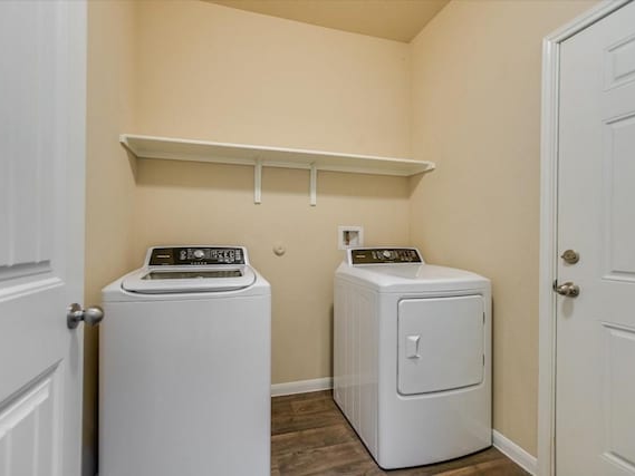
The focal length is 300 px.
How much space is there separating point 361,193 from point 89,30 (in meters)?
1.84

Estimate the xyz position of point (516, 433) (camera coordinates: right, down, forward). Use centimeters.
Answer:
(101, 100, 158)

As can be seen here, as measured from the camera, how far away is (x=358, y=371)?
1743 millimetres

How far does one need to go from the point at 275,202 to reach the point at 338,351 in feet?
3.77

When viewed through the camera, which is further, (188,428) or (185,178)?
(185,178)

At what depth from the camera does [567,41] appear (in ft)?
4.52

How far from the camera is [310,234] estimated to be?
2292mm

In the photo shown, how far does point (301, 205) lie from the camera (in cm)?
228

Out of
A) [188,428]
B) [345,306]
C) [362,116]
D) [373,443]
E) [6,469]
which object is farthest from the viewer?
[362,116]

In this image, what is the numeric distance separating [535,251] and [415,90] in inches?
63.9

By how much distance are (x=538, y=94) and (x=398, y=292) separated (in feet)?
3.85

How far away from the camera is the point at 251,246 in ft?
7.09

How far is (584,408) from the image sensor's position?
1304mm

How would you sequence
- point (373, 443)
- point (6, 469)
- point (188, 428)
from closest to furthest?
point (6, 469) → point (188, 428) → point (373, 443)

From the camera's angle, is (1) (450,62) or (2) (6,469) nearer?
(2) (6,469)

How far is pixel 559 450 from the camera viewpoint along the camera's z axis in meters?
1.38

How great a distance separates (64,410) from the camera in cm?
69

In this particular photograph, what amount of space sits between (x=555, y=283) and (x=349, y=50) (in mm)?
2125

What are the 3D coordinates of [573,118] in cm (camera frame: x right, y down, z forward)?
(111, -52, 136)

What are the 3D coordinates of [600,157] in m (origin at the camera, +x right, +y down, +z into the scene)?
(1.14, -0.32, 1.26)

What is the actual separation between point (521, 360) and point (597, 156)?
1.00m

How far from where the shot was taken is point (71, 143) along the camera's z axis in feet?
2.38
